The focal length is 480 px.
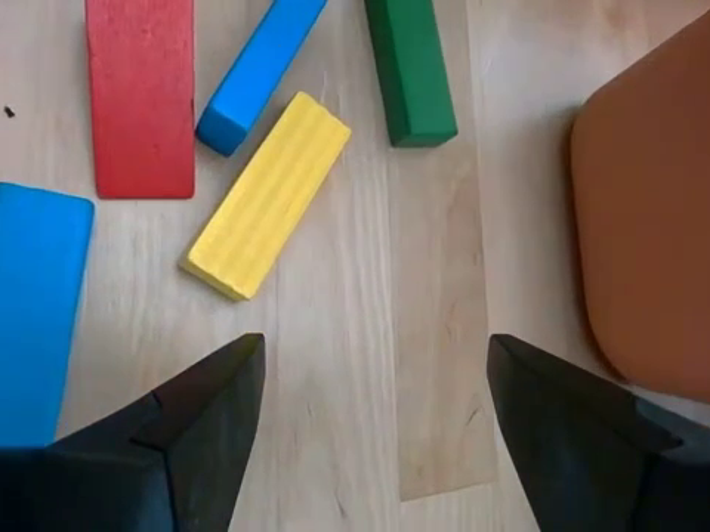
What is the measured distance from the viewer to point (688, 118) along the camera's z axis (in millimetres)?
182

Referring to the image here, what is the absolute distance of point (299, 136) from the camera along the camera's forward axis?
16.1 cm

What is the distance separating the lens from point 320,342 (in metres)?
0.169

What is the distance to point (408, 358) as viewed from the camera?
0.185 m

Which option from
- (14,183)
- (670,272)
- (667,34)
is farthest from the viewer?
(667,34)

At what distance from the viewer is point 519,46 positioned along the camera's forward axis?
0.787 feet

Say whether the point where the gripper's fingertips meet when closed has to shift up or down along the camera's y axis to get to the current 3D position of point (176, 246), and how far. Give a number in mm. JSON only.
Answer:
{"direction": "up", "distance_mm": 25}

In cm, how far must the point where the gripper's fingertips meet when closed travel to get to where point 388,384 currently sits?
7.4

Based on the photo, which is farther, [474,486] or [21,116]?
[474,486]

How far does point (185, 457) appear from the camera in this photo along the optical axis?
63 mm

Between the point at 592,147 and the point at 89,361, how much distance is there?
0.725 ft

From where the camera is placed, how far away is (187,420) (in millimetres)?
65

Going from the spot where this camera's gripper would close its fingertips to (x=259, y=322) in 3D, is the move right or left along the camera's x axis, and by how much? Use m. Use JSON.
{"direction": "left", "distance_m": 0.037}

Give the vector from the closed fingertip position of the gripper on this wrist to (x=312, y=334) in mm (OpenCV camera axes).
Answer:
(-20, 6, 59)

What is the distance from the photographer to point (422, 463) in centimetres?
18.1

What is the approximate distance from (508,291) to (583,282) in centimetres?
4.9

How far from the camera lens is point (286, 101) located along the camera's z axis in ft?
0.580

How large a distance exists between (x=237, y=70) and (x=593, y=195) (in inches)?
6.50

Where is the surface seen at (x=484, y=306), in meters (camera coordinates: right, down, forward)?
(0.054, 0.017, 0.206)

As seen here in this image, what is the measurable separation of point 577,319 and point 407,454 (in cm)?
10.9

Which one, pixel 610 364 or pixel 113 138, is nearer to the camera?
pixel 113 138

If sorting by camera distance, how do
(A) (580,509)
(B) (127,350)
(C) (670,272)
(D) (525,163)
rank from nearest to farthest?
(A) (580,509) < (B) (127,350) < (C) (670,272) < (D) (525,163)

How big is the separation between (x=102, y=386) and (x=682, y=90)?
22.6 centimetres

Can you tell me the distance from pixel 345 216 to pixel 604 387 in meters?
0.118

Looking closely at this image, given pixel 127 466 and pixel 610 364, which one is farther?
pixel 610 364

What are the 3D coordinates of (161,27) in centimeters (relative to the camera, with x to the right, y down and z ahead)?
(-5.6, -7.0, 13.6)

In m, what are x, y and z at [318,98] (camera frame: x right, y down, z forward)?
(-0.014, -0.064, 0.183)
